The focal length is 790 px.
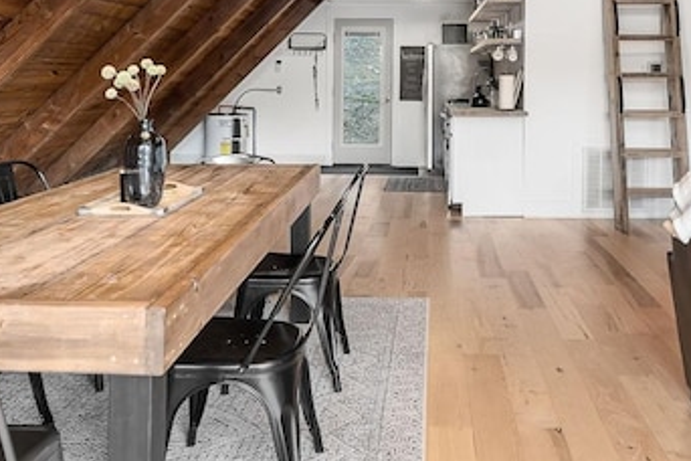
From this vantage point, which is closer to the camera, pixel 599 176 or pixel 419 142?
pixel 599 176

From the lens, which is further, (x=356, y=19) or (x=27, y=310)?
(x=356, y=19)

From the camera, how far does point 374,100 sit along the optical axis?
10442 millimetres

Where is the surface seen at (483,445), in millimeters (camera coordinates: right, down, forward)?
(424, 648, 2428)

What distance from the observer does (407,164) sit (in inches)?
409

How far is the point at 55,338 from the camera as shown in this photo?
1.44 m

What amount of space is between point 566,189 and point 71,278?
530 cm

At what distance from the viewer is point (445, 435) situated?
251 centimetres

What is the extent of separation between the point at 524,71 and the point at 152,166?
14.7 feet

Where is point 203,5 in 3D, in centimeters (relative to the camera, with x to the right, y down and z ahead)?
(-103, -164, 572)

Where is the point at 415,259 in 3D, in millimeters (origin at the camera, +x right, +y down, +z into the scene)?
(442, 179, 4948)

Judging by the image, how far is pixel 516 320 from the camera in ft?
12.0

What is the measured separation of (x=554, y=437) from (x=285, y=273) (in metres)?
1.10

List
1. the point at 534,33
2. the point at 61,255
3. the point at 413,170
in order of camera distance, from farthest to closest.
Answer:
the point at 413,170, the point at 534,33, the point at 61,255

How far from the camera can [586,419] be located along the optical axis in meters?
2.57

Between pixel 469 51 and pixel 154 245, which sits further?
pixel 469 51

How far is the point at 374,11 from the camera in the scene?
10115 mm

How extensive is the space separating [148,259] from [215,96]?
684cm

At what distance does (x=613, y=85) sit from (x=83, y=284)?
522 cm

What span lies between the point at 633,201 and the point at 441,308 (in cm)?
317

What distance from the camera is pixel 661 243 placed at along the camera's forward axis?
527 cm

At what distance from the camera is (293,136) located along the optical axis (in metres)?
10.4

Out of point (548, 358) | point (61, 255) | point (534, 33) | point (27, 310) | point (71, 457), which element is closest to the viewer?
point (27, 310)
